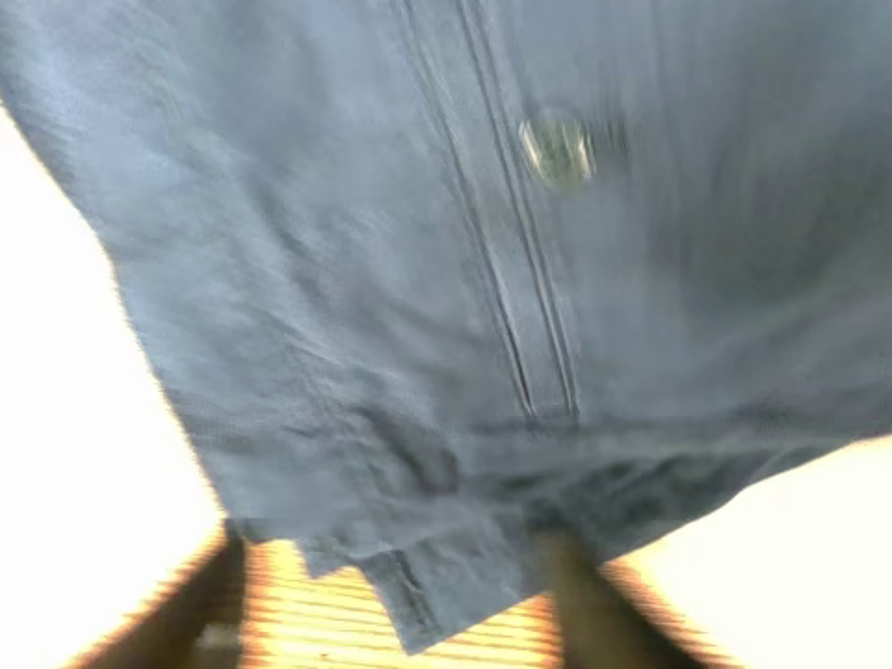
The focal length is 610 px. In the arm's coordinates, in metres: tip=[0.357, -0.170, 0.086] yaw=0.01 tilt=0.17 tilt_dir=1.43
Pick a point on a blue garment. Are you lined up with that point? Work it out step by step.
Blue garment: at (454, 337)
Going straight down, the gripper lands at: (394, 353)
Gap right in the picture ≈ 0.018 m
Gap up in the picture ≈ 0.005 m
Picture right, in the arm's axes = (cos(yaw), sin(yaw)) = (cos(0.01), sin(0.01)) = (1.000, 0.010)
Picture up, in the arm's axes = (-sin(yaw), cos(yaw)) = (-0.010, 1.000)
Move = gap right * picture right + gap up * picture up = 0.018 * (1.000, 0.010) + 0.005 * (-0.010, 1.000) = (0.018, 0.005) m
Goal = tip + move = (0.357, -0.170) + (0.018, 0.005) = (0.375, -0.165) m
Distance to move = sqrt(0.018^2 + 0.005^2) = 0.019 m
Lined up (within 0.02 m)? 0.019 < 0.02, so yes
